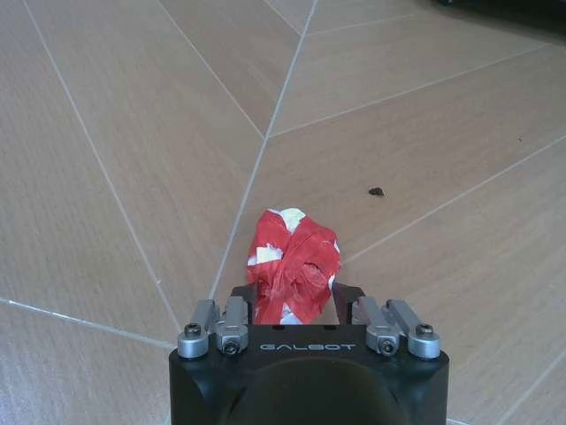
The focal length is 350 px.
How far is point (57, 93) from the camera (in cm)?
33.1
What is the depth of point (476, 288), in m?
0.279
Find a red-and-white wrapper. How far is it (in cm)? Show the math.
Location: (294, 258)
Edge pixels: (248, 266), (339, 266)
Apparent size = 339 - 248 = 91 px
Physical size ~ 5.6 cm
Distance from the camera = focal length * physical size / apparent size = 350 * 5.6 / 91 = 21.5 cm
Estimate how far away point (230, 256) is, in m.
0.265
